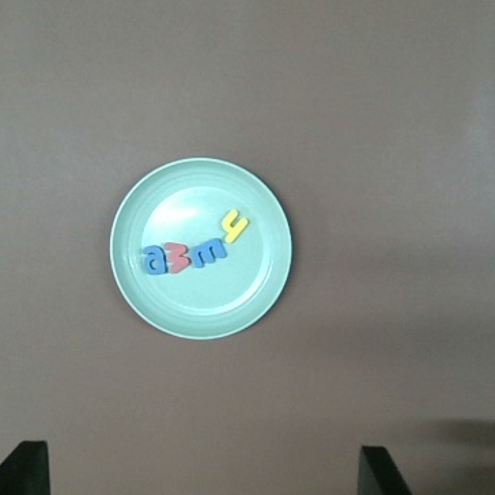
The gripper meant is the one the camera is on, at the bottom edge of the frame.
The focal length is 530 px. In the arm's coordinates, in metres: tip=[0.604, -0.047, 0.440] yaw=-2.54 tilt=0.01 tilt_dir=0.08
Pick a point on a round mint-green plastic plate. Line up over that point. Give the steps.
Round mint-green plastic plate: at (231, 280)
Where the gripper would land: (234, 296)
Error right in the picture ≈ -0.003 m
Error up in the picture ≈ 0.018 m
Picture right, in the arm's axes = (cos(yaw), sin(yaw)) = (cos(-2.54), sin(-2.54)) = (-0.824, -0.566)
Picture up, in the arm's axes = (-sin(yaw), cos(yaw)) = (0.566, -0.824)
Move = error right * picture right + error up * picture up = -0.003 * (-0.824, -0.566) + 0.018 * (0.566, -0.824) = (0.013, -0.013) m
Target = tip + move = (0.604, -0.047) + (0.013, -0.013) = (0.617, -0.060) m
Distance to move = sqrt(0.013^2 + (-0.013)^2) = 0.018 m
Already lined up (within 0.02 m)? 0.018 < 0.02, so yes
